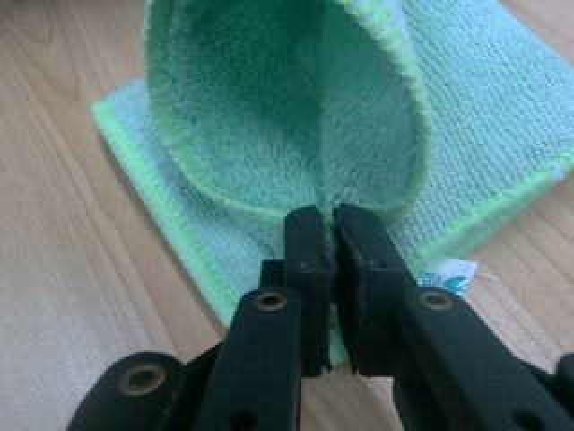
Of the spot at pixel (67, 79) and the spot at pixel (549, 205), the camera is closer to the spot at pixel (549, 205).
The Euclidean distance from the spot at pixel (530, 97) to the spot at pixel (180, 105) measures four inches.
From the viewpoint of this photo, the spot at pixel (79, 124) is six inches away.
